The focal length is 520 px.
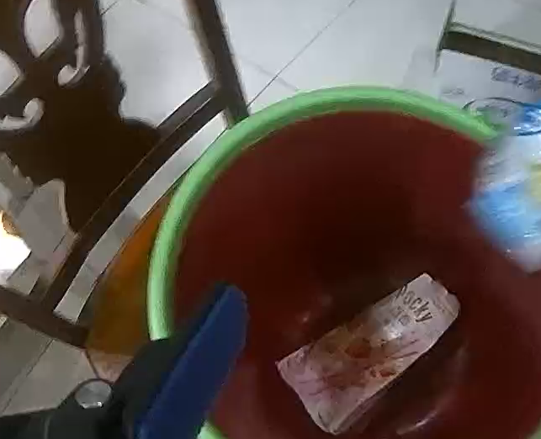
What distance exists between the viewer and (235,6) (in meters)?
1.28

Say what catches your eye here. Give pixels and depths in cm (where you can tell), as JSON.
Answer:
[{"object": "pink Pocky box", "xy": [372, 351]}, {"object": "carved wooden chair", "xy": [10, 39], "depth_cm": 34.8}]

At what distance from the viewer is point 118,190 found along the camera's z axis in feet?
1.70

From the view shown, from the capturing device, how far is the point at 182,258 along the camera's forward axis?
29.6 centimetres

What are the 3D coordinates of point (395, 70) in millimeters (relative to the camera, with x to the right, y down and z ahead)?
(278, -341, 1121)

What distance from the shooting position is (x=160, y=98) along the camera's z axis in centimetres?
119.7

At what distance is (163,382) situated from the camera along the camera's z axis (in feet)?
0.29

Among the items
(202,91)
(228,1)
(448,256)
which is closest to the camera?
(448,256)

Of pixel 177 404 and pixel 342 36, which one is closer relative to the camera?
pixel 177 404

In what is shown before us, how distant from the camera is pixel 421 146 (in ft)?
1.04

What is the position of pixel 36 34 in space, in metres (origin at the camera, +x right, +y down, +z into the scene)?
(-0.205, -0.140, 0.384)

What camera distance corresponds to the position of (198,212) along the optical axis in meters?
0.30

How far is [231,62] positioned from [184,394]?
1.565 ft

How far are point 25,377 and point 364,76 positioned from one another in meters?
0.99

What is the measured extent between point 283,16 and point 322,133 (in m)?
1.02

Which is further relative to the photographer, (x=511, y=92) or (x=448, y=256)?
(x=511, y=92)

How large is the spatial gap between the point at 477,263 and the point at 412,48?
0.90 metres

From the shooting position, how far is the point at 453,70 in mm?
912
